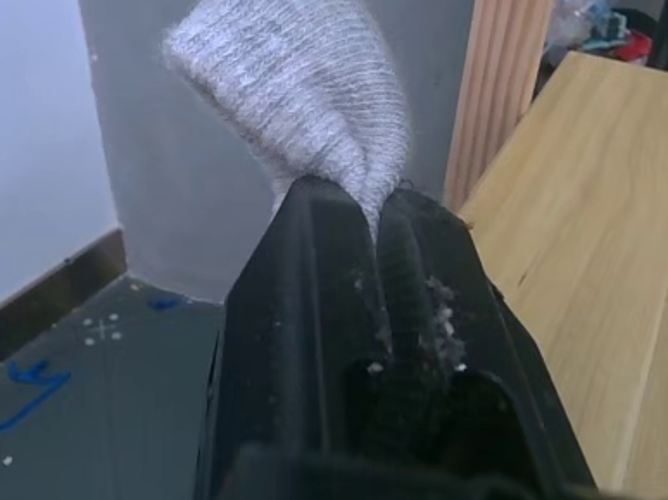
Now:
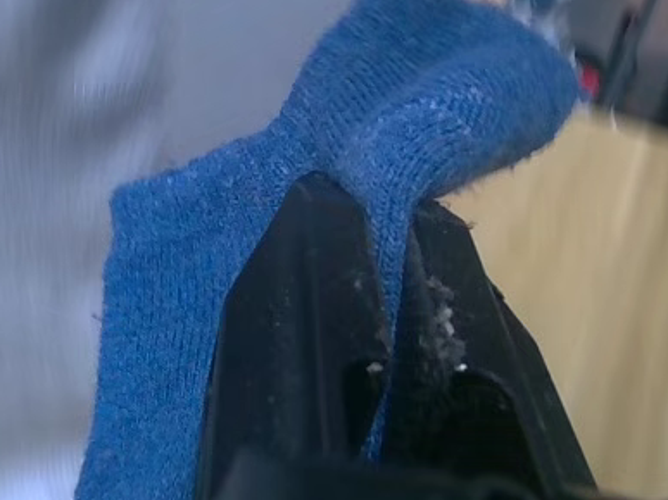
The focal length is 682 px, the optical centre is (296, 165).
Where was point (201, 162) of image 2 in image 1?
moved
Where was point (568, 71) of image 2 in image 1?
moved
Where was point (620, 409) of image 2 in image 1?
out of view
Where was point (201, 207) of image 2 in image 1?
moved
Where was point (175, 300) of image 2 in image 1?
hidden
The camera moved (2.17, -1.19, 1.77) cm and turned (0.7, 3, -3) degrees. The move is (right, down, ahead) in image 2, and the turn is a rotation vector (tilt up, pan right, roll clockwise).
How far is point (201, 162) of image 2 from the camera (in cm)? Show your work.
In image 1: it moved, so can't triangulate
Depth ≈ 12.0 cm
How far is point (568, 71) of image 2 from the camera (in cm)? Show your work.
In image 1: it moved, so can't triangulate
Depth ≈ 10.8 cm
